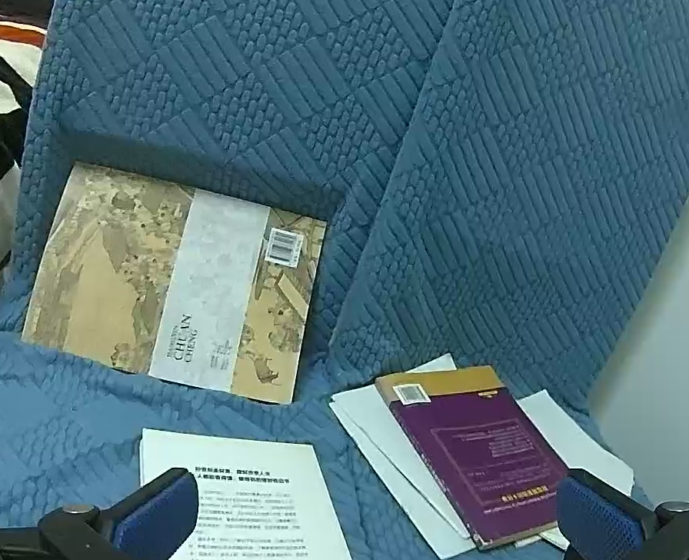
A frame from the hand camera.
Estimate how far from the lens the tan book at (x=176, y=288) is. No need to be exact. Measured from the camera, the tan book at (x=176, y=288) is 53 cm away.
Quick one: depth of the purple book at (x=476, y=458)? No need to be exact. The photo places the purple book at (x=476, y=458) at a depth of 53 cm.
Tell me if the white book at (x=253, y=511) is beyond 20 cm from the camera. yep
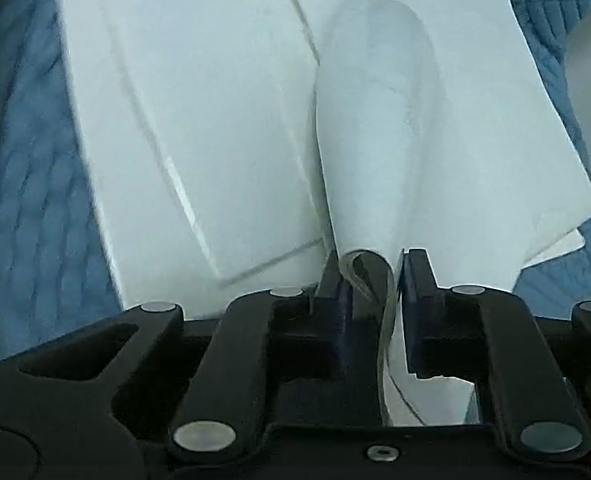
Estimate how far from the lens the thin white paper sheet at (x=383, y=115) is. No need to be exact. Measured from the camera, the thin white paper sheet at (x=383, y=115) is 20 cm away.
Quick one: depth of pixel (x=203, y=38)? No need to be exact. The photo places pixel (x=203, y=38) at a depth of 23 cm.
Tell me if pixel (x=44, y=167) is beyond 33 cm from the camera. nope
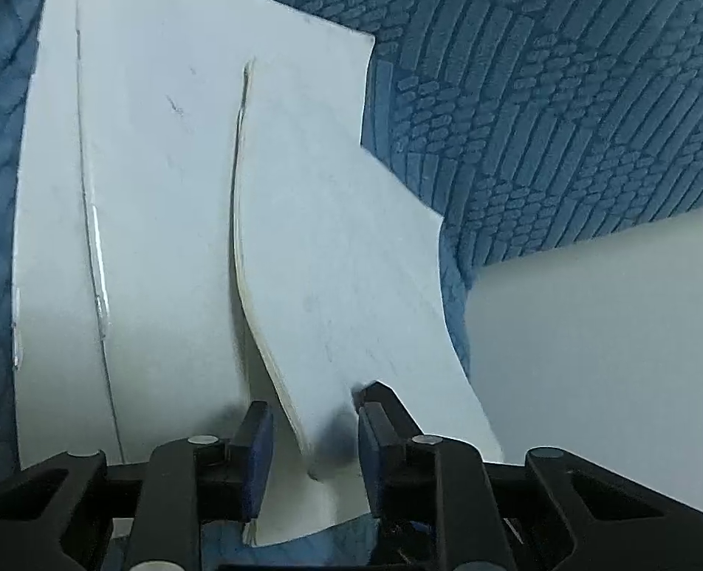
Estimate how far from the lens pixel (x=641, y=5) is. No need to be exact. Measured from the camera, pixel (x=641, y=5) is 22 cm away.
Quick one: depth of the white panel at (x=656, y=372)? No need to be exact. The photo places the white panel at (x=656, y=372) at a depth of 41 cm.
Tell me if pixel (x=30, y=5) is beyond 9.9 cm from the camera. yep
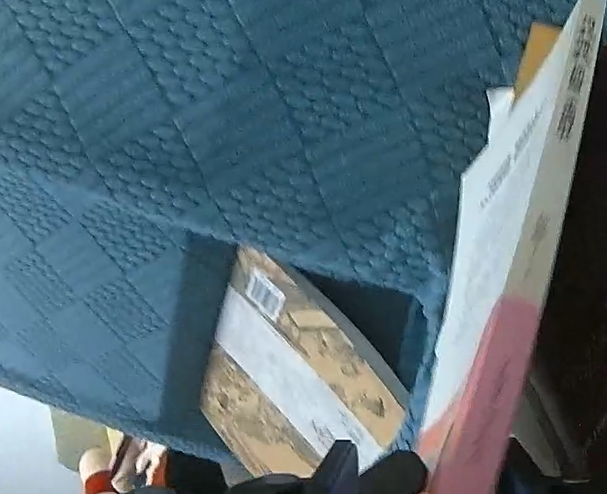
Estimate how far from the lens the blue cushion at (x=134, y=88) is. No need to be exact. Measured from the camera, the blue cushion at (x=134, y=88) is 34 cm away.
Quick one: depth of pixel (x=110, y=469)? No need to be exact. The photo places pixel (x=110, y=469) at a depth of 156 cm.
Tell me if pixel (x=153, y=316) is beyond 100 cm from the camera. nope
